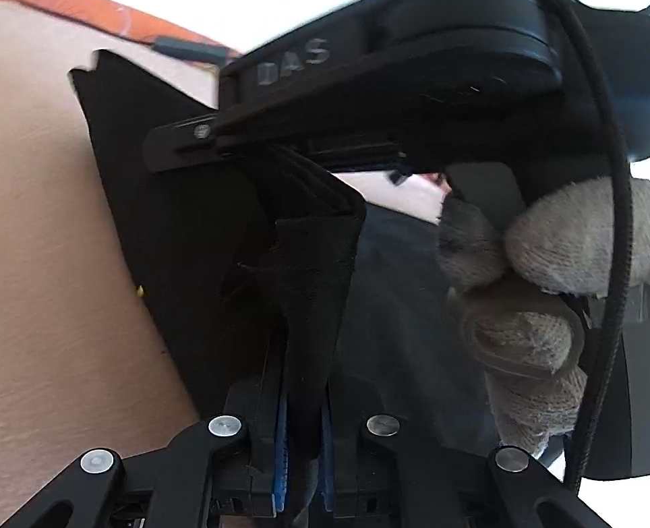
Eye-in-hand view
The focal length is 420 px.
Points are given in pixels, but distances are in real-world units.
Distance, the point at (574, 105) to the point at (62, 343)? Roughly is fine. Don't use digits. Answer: One hundred eighty-three millimetres
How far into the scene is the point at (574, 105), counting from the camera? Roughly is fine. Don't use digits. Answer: Seventy-four millimetres
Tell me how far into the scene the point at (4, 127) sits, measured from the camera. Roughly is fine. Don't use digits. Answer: One hundred sixty-nine millimetres
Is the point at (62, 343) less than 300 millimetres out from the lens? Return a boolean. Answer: True
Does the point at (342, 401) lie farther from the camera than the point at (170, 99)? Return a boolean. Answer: False
